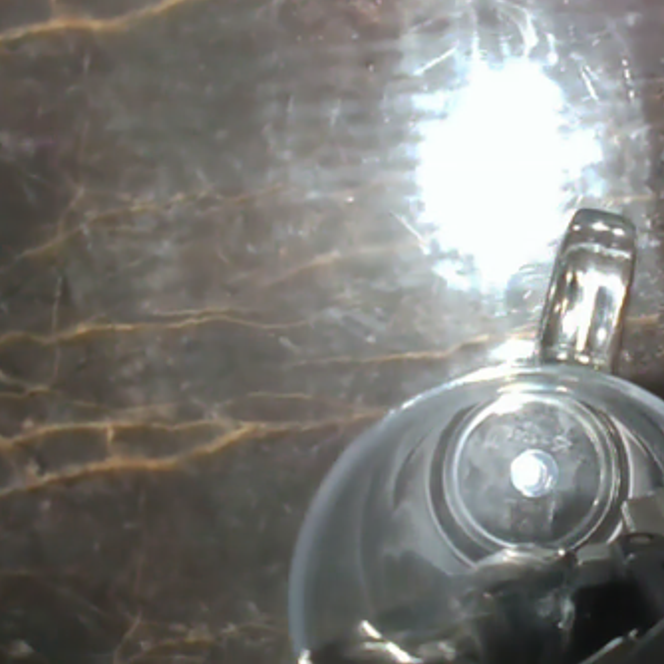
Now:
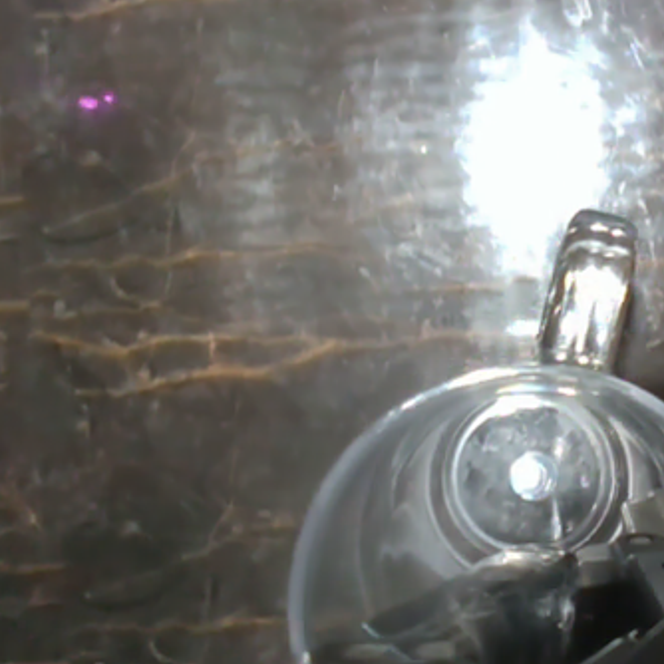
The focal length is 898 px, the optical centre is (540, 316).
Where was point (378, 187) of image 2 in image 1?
[299, 244]
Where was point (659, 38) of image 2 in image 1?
[614, 66]
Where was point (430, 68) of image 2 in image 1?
[354, 106]
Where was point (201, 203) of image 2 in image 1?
[92, 269]
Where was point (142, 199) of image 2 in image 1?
[24, 266]
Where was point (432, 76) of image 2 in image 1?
[356, 115]
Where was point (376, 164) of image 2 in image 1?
[295, 217]
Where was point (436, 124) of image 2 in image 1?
[363, 170]
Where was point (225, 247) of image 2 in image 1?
[122, 319]
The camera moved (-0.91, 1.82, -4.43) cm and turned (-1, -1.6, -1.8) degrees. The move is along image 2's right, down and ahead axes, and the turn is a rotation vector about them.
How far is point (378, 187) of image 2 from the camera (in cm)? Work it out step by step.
Same point in image 1: (299, 244)
Lens distortion: small
Without the rotation = (299, 244) rotated by (1, 1.6, 1.8) degrees = (328, 222)
Disparity in x = 328 − 378 = -50 px
Pixels from centre = 328 − 540 = -212 px
Depth = (focal length × move right − pixels from centre × move ahead) / disparity = (898 × (-0.91) − (-212) × (-4.43)) / (-50) = (-817.18 − 939.16) / (-50) = -1756.34 / (-50) = 35.1 cm
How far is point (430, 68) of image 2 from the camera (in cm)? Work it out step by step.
Same point in image 1: (354, 106)
Lens distortion: small
Without the rotation = (354, 106) rotated by (1, 1.6, 1.8) degrees = (386, 85)
Disparity in x = 386 − 430 = -44 px
Pixels from centre = 386 − 540 = -154 px
Depth = (focal length × move right − pixels from centre × move ahead) / disparity = (898 × (-0.91) − (-154) × (-4.43)) / (-44) = (-817.18 − 682.22) / (-44) = -1499.4 / (-44) = 34.1 cm
